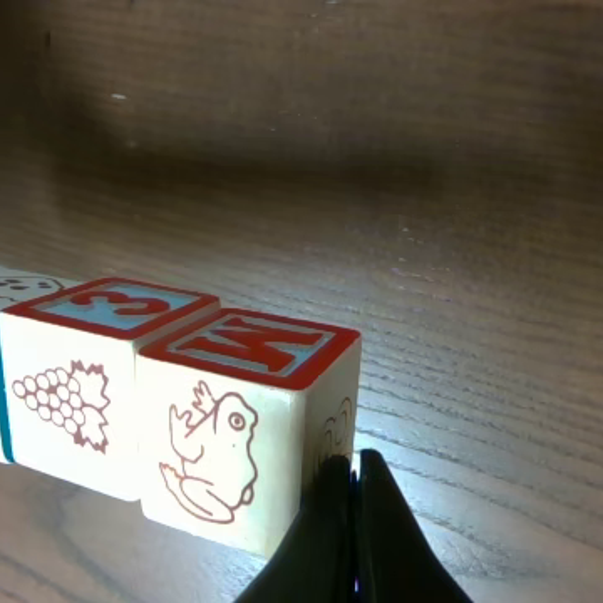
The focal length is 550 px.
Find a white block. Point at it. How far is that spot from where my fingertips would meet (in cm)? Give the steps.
Where the fingertips would meet: at (339, 499), depth ≈ 9.5 cm
White block: at (250, 377), depth ≈ 8.0 cm
Ahead = object depth - fingertip depth = 8.0 - 9.5 = -1.5 cm
Right of the fingertips ≈ -1.3 cm
Down from the fingertips ≈ -2.3 cm
Distance = sqrt(ahead^2 + right^2 + down^2) = sqrt((-1.5)^2 + (-1.3)^2 + (-2.3)^2) = 3.0 cm
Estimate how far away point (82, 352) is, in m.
0.087
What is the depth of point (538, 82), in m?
0.169
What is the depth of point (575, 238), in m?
0.171
